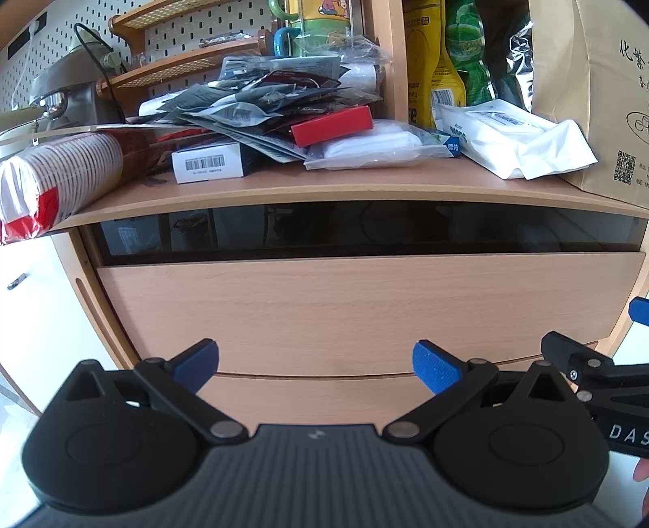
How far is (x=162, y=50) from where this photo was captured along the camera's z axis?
433 millimetres

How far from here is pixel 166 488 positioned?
1.54 inches

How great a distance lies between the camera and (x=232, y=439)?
0.06 metres

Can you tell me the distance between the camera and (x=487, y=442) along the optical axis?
0.164 ft

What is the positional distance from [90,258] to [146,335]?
0.12m

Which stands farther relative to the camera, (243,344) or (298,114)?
(243,344)

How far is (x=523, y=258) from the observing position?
25.2 cm

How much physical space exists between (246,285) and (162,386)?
21.2cm

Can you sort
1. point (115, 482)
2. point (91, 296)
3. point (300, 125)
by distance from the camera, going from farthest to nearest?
point (91, 296) > point (300, 125) > point (115, 482)

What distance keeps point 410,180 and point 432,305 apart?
13.6cm

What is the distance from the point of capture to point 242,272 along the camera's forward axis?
0.28 meters

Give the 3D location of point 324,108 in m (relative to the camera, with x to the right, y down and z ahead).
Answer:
(0.008, -0.133, 0.226)

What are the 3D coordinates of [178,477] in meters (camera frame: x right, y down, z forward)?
(-0.026, 0.040, 0.043)

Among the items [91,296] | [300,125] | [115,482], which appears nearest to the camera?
[115,482]

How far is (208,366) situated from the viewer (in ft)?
0.39

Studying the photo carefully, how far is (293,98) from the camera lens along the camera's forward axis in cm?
19.9

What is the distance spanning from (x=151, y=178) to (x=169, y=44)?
396mm

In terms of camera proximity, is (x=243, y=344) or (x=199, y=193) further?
(x=243, y=344)

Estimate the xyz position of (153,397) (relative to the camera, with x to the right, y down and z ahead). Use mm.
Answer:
(-46, 37, 71)

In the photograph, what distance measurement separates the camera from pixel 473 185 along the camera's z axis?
20.2cm

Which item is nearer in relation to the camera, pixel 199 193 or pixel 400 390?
pixel 199 193

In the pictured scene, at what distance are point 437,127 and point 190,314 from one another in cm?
38.1

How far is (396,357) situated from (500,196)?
210mm
